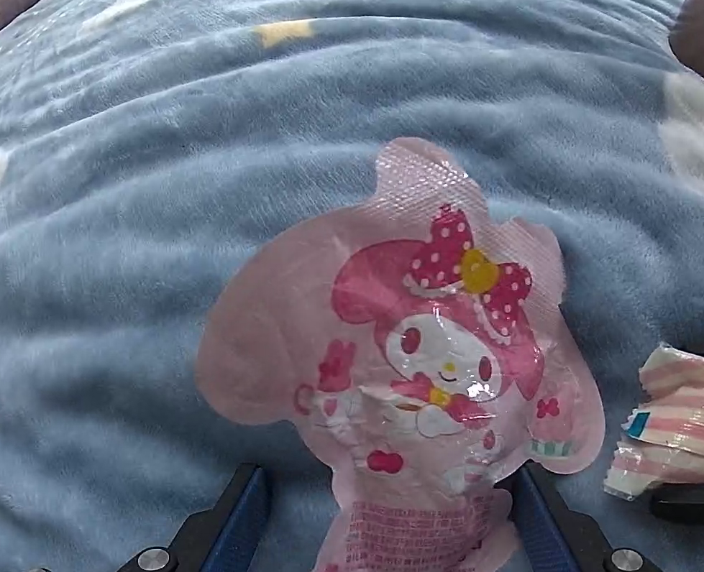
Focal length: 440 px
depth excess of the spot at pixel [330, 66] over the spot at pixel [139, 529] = 7.3 centimetres
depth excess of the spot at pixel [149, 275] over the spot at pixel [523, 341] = 3.7 centimetres
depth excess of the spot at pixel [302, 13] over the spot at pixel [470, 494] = 12.1 centimetres
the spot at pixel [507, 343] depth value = 9.4 centimetres
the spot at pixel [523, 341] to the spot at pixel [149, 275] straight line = 11.3 centimetres
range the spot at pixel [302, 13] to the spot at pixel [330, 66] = 6.9 centimetres
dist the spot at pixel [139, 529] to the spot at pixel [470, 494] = 8.9 centimetres
